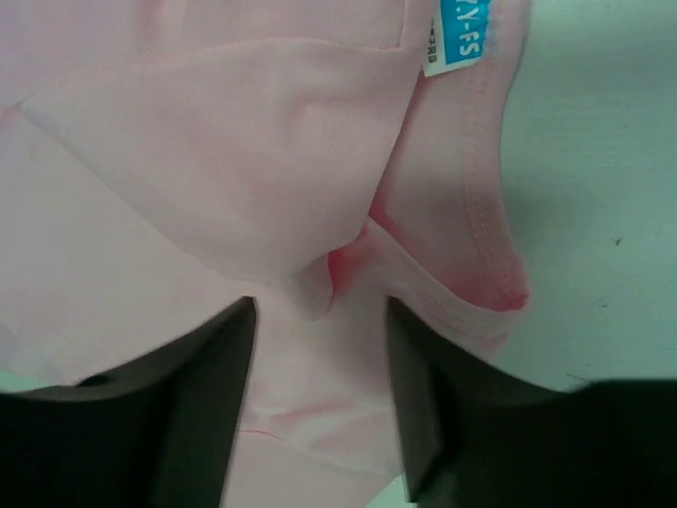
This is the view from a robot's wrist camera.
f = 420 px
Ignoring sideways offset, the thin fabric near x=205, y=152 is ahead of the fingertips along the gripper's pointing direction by 6.6 centimetres.
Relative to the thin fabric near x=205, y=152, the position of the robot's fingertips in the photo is lower.
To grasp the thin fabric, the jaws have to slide left.
